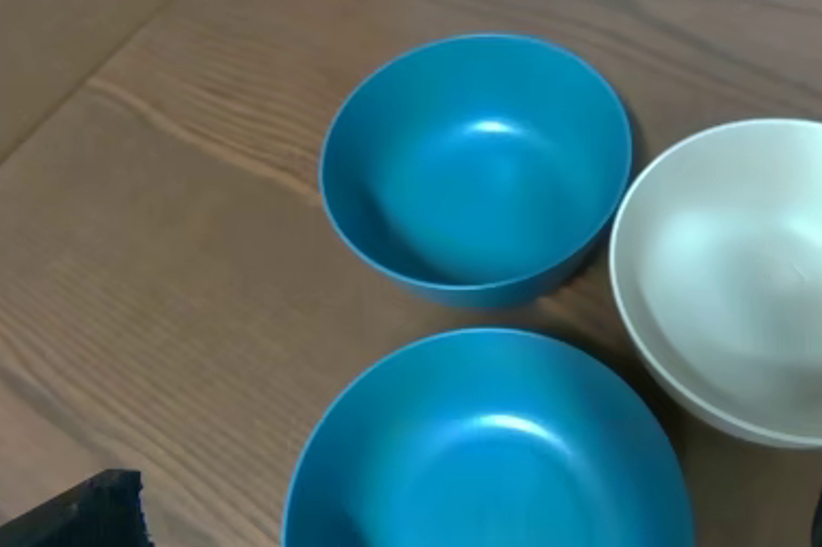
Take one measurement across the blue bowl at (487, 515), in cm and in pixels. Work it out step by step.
Actual size ≈ 16.7 cm
Edge pixels: (293, 486), (682, 486)
Apparent size = 682 - 293 = 389 px
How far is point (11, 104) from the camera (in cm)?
49.7
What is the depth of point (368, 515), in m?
0.34
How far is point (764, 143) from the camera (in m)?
0.37
